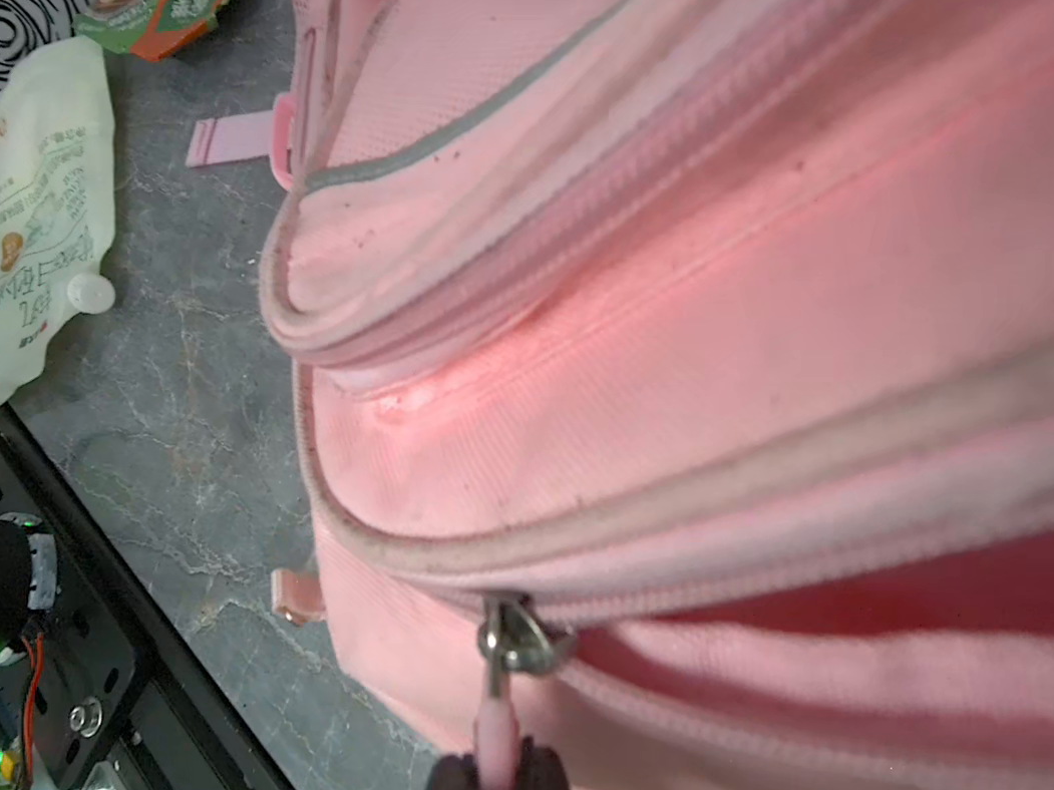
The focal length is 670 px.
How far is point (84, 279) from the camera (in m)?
0.358
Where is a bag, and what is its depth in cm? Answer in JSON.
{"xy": [869, 266], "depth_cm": 6.4}
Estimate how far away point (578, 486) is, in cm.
8.2
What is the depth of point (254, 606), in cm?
28.5
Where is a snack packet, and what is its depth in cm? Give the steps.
Position in the image: (47, 132)
Edge pixels: (25, 382), (72, 38)
Size in the image = √((72 − 25)² + (382 − 38)²) = 347 px
Actual size ≈ 20.3 cm
Depth = focal length × actual size ÷ size in the image = 670 × 20.3 ÷ 347 = 39.2 cm
